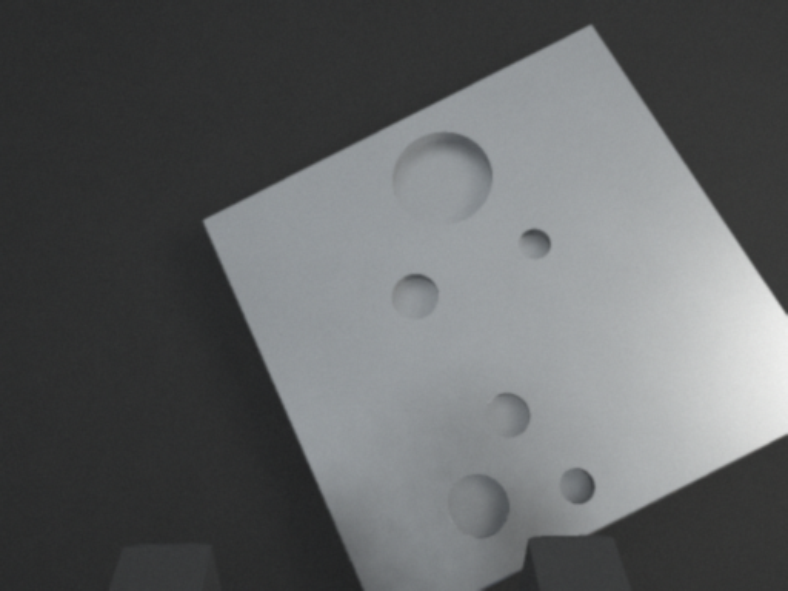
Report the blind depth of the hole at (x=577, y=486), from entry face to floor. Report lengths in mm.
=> 6 mm.
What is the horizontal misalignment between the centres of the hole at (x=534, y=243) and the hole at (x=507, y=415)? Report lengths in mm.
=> 44 mm.
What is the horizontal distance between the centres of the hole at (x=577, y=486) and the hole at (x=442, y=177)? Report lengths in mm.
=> 86 mm.
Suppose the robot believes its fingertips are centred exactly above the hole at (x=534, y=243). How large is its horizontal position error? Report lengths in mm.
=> 81 mm.
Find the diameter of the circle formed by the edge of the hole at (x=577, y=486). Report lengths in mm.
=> 8 mm.
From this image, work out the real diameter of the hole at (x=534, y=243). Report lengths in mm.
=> 8 mm.
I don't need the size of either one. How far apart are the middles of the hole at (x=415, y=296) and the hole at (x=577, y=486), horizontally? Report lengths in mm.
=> 61 mm.
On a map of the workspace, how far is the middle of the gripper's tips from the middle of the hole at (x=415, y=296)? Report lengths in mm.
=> 60 mm.
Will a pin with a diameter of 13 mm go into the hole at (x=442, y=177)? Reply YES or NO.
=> YES.
